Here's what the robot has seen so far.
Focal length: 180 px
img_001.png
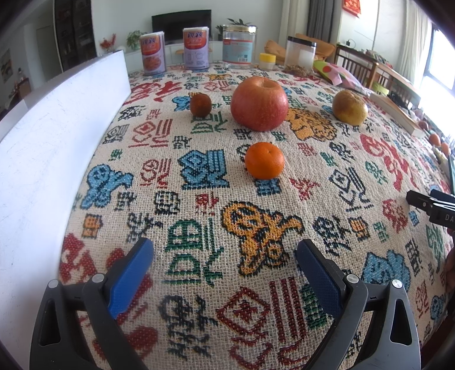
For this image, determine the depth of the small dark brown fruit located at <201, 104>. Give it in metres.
About 0.208m.
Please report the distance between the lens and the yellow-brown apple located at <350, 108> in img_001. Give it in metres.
About 0.217m.
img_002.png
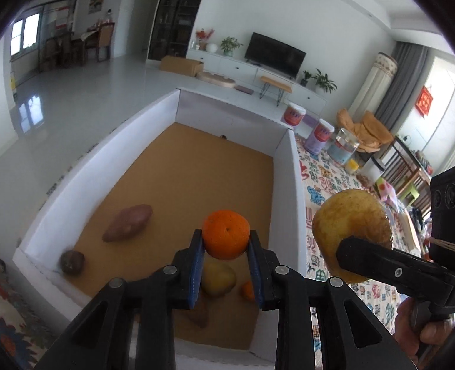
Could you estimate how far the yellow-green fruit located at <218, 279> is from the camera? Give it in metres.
About 0.200m.
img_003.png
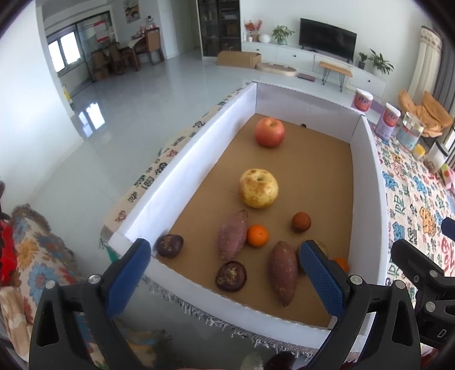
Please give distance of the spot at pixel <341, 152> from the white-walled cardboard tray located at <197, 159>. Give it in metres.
About 0.355m.
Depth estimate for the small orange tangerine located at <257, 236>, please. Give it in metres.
About 0.250m.
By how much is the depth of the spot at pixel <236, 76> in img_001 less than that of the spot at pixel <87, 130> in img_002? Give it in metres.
0.813m.
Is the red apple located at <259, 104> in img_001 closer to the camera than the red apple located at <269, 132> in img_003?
Yes.
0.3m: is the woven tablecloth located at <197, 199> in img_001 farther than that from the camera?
No.
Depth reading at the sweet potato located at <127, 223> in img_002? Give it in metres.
About 0.224m.
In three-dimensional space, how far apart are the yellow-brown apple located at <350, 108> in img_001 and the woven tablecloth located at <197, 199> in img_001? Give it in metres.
About 0.263m.
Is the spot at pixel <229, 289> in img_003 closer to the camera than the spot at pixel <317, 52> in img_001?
Yes.
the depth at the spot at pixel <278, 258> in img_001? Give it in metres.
About 0.112m.
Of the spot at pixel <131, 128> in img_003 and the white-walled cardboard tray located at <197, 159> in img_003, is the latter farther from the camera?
No.
